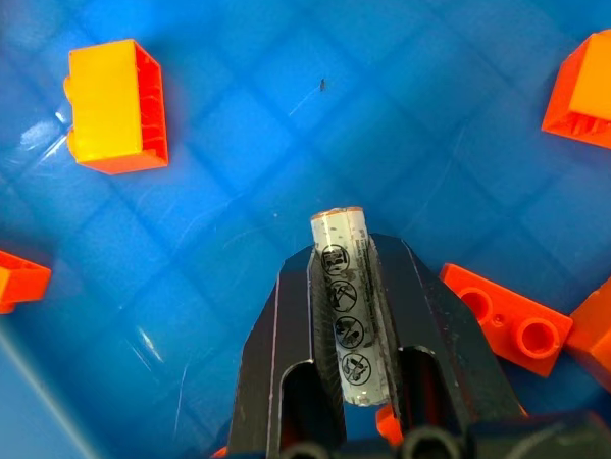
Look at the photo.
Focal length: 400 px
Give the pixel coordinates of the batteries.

<347, 306>

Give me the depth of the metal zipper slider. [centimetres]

no metal zipper slider in this image

